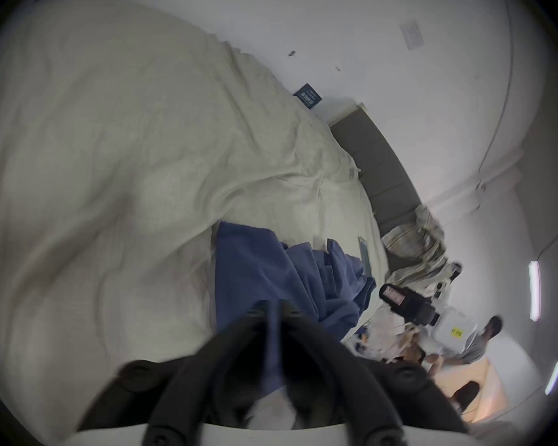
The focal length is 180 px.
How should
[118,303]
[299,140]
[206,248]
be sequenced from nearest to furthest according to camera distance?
1. [118,303]
2. [206,248]
3. [299,140]

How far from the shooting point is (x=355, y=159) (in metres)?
1.00

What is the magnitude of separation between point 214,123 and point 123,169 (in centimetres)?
17.1

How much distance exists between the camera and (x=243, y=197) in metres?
0.25

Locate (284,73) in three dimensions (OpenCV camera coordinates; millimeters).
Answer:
(42, -866, 833)

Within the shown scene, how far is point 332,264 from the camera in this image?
1.038 feet

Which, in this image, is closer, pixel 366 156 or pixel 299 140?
pixel 299 140

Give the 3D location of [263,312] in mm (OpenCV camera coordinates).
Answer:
(-8, 46, 88)

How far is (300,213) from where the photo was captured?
36.1 centimetres

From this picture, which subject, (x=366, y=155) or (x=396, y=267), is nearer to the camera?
(x=396, y=267)

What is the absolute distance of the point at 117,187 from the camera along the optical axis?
11.9cm

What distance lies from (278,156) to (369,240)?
0.56 metres

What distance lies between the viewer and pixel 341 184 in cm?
67.2

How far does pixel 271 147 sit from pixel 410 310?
40.9 cm

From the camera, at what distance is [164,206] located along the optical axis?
0.503ft

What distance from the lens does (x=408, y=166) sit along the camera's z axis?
5.967 ft

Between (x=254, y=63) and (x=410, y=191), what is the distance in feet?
3.14

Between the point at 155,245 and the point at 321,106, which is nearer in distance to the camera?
the point at 155,245

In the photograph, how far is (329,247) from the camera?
33.5 centimetres

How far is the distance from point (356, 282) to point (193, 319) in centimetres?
30.1

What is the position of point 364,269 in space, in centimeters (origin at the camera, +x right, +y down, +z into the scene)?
(29.7, 16.1, 58.0)

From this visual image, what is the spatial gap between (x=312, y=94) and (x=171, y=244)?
4.093ft

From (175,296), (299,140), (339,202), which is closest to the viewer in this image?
(175,296)
